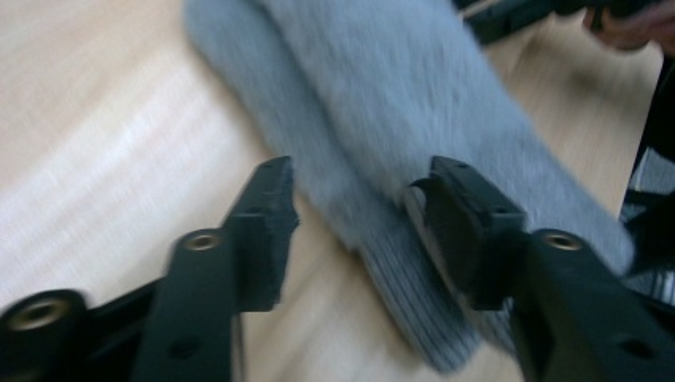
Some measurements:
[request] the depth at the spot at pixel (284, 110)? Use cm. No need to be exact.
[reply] 17 centimeters
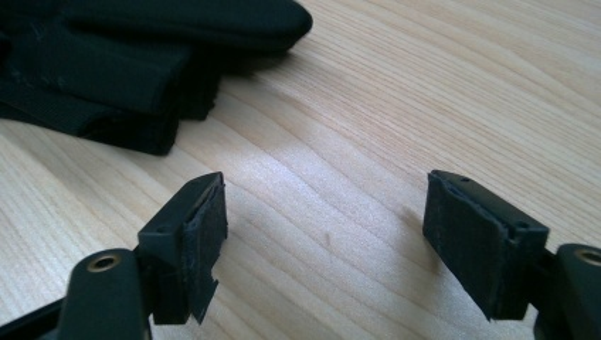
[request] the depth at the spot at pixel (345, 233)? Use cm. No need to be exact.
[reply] 11 centimeters
